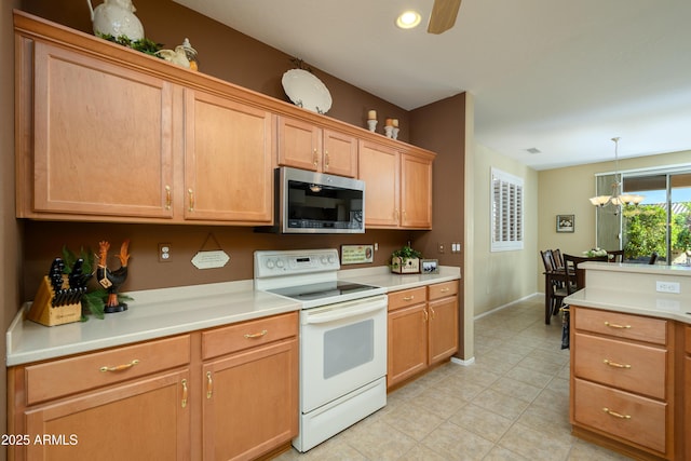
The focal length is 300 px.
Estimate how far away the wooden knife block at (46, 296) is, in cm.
133.6
